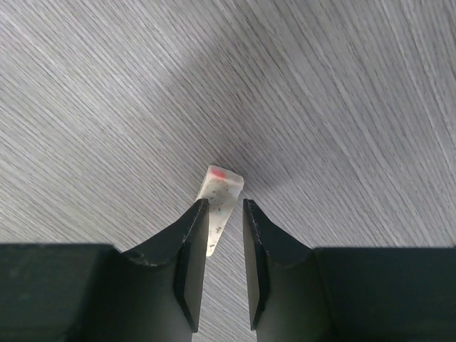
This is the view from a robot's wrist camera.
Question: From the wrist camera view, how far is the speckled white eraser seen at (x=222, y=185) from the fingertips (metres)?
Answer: About 0.011m.

